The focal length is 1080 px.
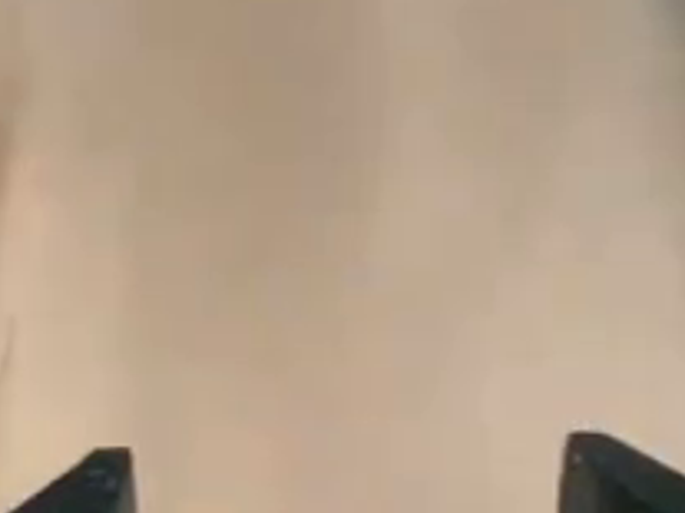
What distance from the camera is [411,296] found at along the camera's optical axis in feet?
1.19

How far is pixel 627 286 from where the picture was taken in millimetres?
350

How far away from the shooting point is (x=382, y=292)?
0.36m

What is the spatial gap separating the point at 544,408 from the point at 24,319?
0.612 ft

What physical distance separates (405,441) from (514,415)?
0.116 ft

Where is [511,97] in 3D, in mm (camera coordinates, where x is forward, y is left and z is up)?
(380, -57, 54)

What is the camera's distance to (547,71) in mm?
381

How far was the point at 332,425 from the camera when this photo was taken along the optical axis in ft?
1.15

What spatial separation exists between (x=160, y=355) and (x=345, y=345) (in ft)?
0.21

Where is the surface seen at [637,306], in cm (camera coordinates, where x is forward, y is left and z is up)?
(34.7, -9.2, -1.6)

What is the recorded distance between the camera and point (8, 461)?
1.200 feet

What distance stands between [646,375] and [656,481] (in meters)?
0.25

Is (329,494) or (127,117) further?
(127,117)

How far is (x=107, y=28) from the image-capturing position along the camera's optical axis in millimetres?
422

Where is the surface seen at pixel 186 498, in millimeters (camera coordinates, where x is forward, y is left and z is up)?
(350, 52, -81)

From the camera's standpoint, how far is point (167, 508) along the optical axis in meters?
0.35

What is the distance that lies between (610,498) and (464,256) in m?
0.27

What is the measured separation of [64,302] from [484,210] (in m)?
0.15

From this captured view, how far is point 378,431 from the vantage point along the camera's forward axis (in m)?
0.35
